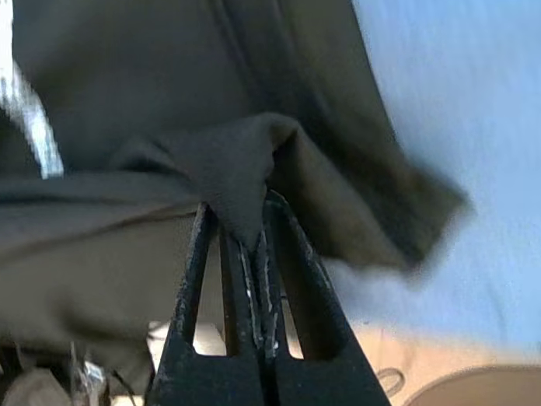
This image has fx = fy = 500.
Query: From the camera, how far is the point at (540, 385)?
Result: 92.4cm.
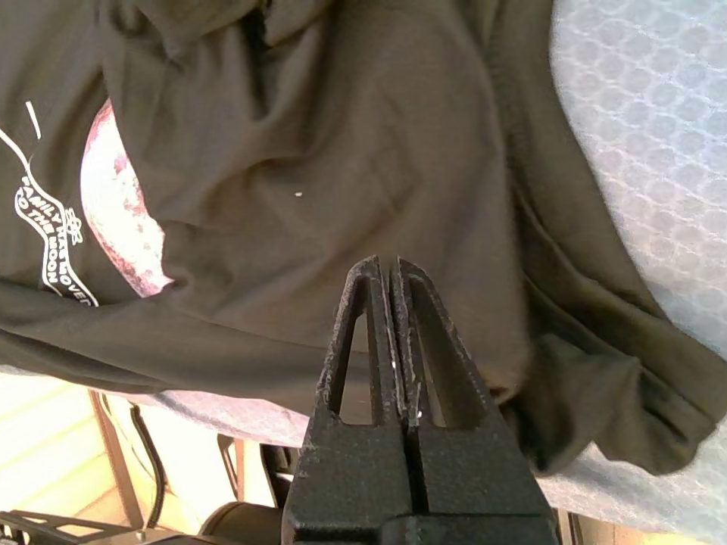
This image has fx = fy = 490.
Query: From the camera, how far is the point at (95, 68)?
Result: 23.1cm.
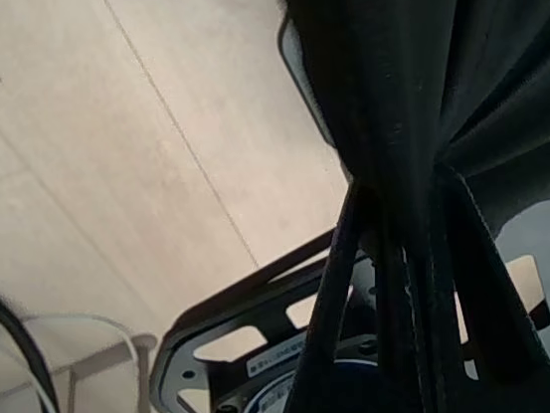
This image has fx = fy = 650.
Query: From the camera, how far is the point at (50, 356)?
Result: 114.4cm.
